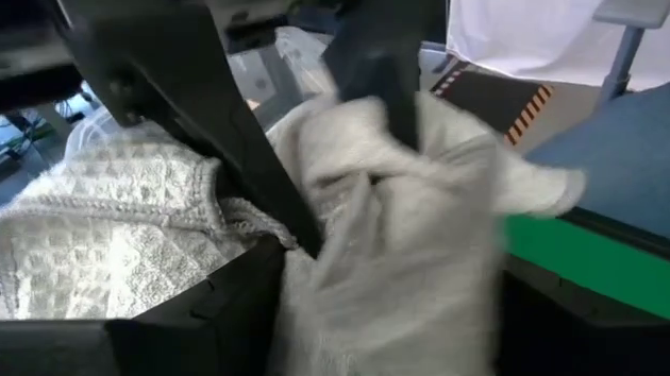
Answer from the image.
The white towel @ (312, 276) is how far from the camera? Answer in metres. 0.085 metres.
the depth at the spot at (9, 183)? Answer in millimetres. Looks like 1737 millimetres.
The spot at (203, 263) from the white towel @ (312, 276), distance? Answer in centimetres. Best guess: 3.2 centimetres.
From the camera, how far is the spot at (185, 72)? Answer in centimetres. 8.5 centimetres from the camera.
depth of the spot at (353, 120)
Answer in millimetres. It's about 104 millimetres away.
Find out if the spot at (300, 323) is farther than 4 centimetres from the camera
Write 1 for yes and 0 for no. 1
